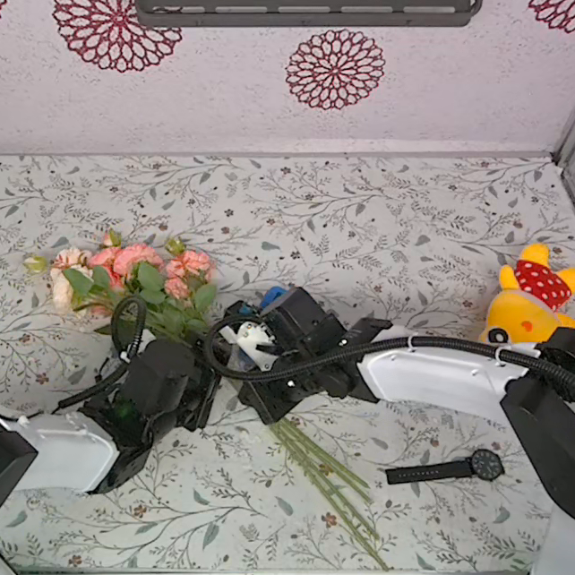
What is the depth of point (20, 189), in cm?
118.9
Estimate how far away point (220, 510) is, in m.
0.844
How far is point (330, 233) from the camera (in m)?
1.137
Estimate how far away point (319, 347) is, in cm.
73.5
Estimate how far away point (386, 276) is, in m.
1.073
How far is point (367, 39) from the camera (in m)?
1.106
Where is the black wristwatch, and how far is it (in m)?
(484, 464), 0.872 m
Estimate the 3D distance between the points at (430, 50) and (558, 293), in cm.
44.0
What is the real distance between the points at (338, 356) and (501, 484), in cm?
36.4
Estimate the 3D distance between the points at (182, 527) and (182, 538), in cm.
1.4
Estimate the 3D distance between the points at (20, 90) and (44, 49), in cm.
10.0
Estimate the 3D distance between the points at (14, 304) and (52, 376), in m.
0.143
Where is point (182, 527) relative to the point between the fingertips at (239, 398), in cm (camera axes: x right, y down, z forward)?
-7.4, 14.2, -7.7
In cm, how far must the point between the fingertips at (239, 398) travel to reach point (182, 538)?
18.9
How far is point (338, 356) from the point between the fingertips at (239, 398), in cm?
26.8
